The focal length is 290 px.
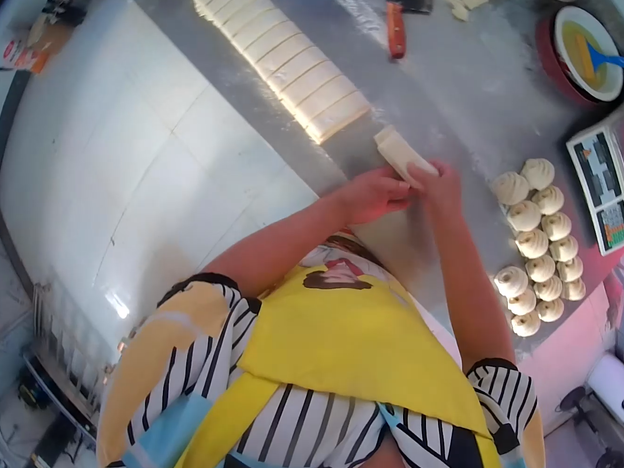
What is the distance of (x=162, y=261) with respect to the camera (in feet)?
5.08

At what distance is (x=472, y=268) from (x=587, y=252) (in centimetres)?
52.4

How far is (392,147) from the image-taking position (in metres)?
0.44

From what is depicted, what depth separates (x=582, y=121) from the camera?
402 millimetres

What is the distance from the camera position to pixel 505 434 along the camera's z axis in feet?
0.59

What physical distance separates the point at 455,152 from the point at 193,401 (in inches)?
21.01

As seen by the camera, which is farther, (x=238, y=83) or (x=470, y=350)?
(x=238, y=83)

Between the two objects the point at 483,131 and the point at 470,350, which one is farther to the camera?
the point at 483,131

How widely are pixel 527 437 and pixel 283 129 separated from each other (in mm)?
590

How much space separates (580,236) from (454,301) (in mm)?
501

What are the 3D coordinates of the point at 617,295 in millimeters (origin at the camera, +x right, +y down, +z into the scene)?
(2696, 556, 1424)

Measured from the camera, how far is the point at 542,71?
389 millimetres

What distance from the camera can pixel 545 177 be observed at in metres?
0.41

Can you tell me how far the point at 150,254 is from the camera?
1.49 meters

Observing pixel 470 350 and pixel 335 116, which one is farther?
pixel 335 116

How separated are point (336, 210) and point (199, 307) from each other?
232 millimetres

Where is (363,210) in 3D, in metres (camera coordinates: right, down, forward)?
(0.077, -0.035, 0.429)

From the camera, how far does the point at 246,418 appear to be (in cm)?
15.5

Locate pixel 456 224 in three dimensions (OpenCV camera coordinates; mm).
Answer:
(197, -14, 361)

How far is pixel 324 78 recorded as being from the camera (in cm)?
43.9

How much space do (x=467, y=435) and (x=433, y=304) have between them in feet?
1.37
